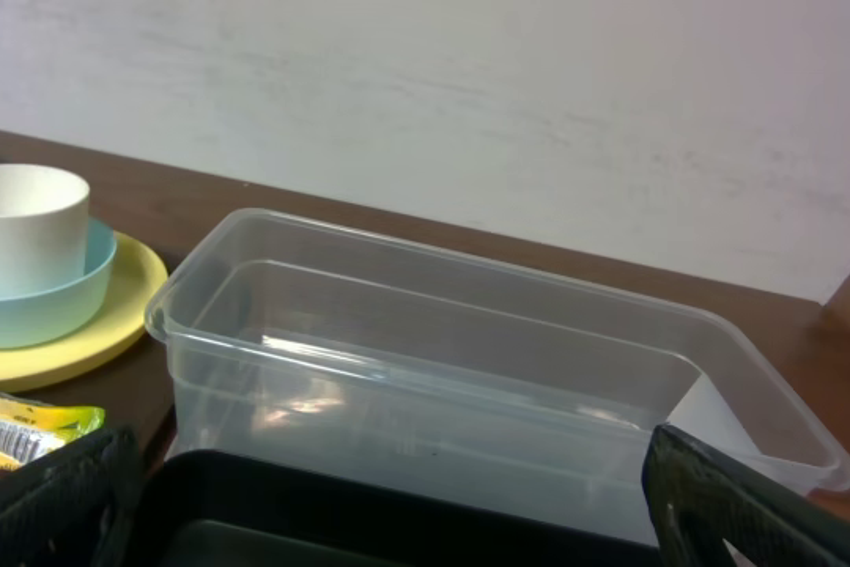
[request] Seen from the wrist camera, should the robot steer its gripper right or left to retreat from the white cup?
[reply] right
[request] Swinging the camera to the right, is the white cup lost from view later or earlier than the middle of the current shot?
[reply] earlier
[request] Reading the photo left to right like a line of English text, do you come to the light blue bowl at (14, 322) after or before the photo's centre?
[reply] before
